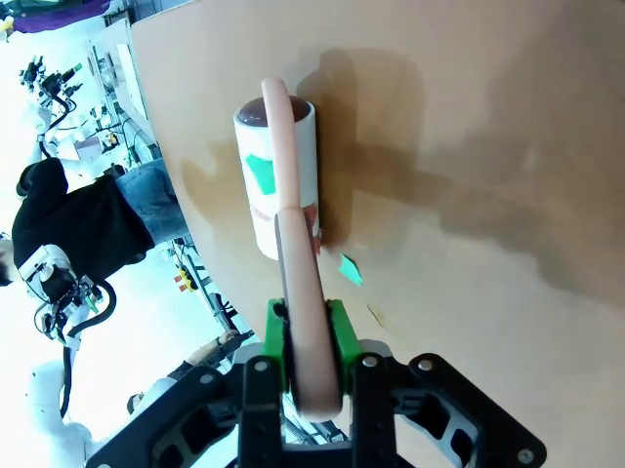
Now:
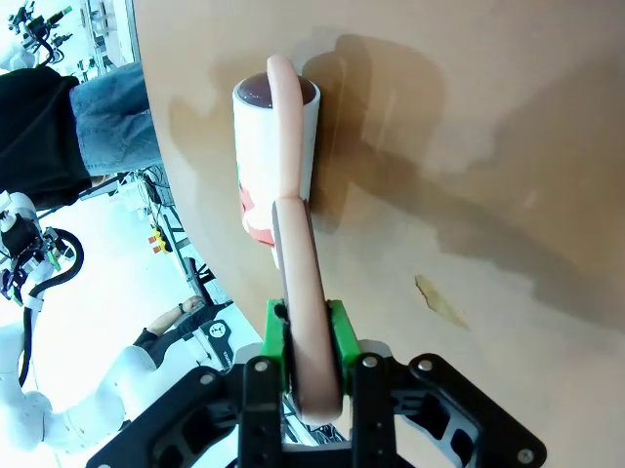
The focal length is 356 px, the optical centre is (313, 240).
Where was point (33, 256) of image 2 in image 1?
[72, 302]
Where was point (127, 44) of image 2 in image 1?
[137, 97]
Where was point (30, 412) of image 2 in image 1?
[72, 441]
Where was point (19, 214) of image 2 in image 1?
[55, 265]
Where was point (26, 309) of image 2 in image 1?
[66, 348]
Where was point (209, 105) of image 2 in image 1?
[213, 169]
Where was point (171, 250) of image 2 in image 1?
[196, 287]
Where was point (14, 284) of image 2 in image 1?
[56, 326]
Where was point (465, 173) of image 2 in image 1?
[375, 223]
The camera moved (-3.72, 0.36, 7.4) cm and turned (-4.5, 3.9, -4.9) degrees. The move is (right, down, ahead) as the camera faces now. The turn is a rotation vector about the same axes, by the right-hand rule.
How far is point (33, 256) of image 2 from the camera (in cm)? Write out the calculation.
In image 1: (72, 302)
Lens distortion: too large to triangulate
Depth ≈ 46.8 cm
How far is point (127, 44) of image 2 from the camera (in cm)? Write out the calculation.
In image 1: (137, 97)
Lens distortion: too large to triangulate
Depth ≈ 119.4 cm
